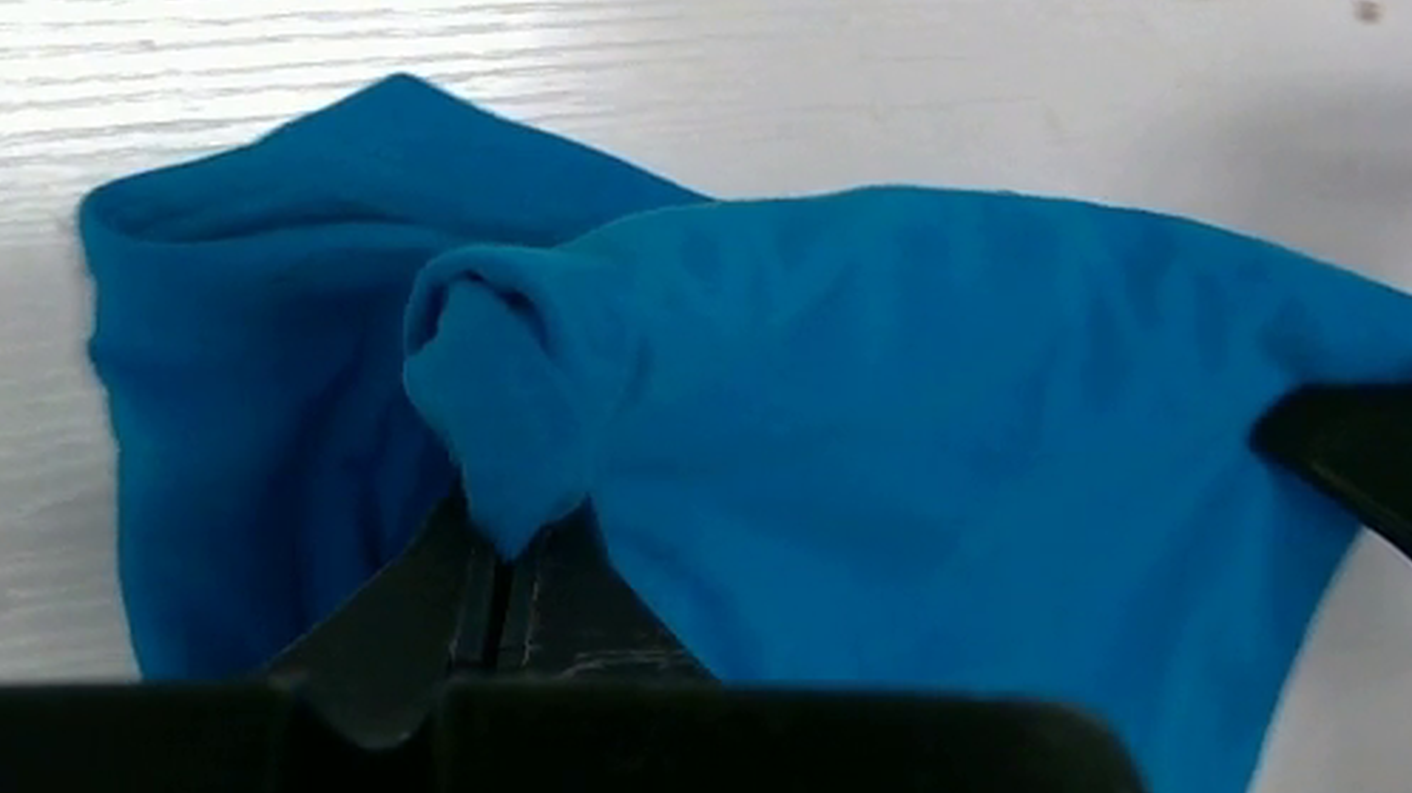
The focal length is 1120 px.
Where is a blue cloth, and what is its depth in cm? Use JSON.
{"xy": [890, 439], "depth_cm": 21.1}
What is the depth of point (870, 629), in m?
0.22
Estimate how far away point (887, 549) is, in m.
0.22
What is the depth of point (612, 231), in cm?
19.5
